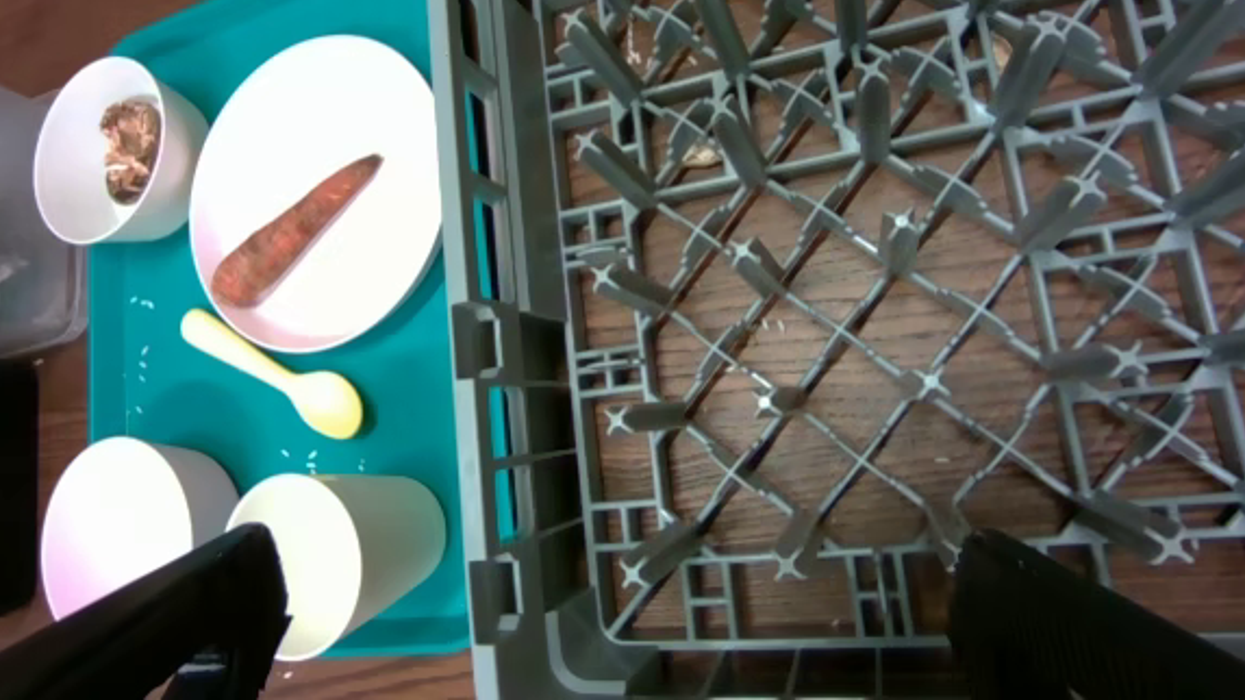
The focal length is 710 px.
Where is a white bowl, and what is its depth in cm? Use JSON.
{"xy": [83, 214], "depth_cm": 45.4}
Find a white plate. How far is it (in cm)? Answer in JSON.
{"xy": [329, 105], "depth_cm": 42.0}
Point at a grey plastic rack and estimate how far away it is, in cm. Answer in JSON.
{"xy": [1048, 44], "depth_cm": 22.3}
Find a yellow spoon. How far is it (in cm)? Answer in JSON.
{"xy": [320, 392], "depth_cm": 39.2}
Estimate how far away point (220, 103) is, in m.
0.466
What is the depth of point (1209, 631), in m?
0.255
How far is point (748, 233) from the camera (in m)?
0.329
